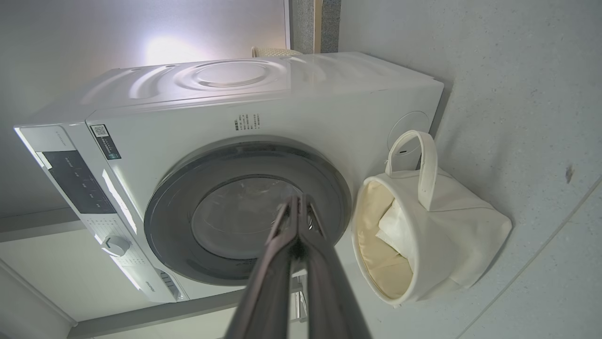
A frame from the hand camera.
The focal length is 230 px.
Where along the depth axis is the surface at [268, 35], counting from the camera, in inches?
about 48.3 in
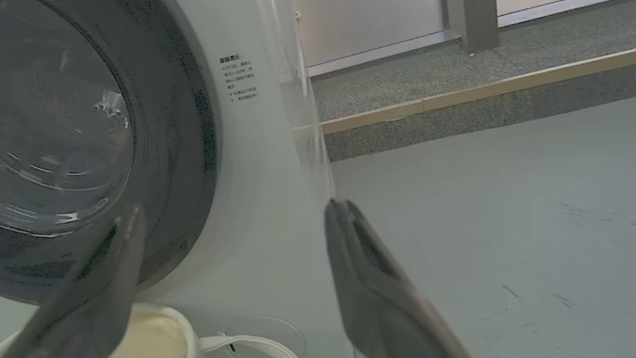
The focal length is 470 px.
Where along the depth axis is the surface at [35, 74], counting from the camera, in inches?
about 18.9 in
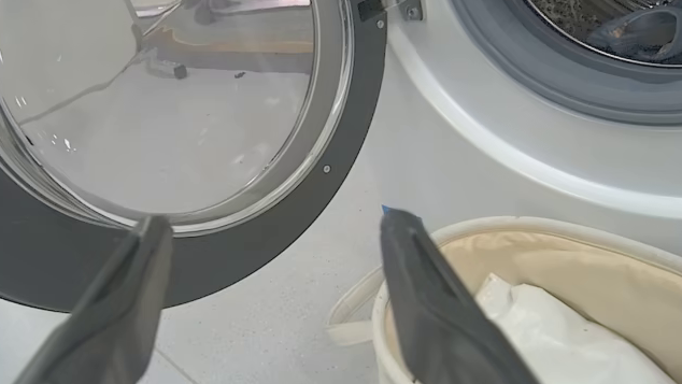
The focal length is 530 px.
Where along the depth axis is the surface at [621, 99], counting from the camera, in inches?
about 18.9 in
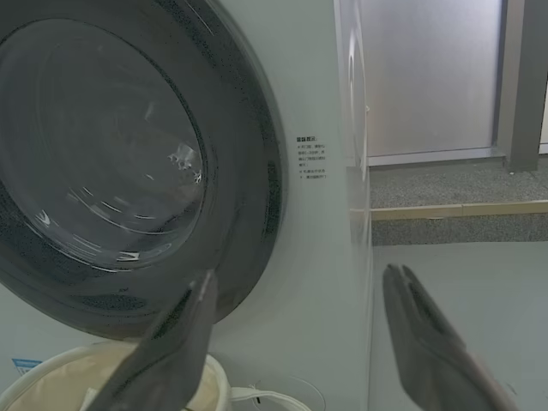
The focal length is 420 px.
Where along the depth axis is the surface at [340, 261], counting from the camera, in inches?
about 20.1 in
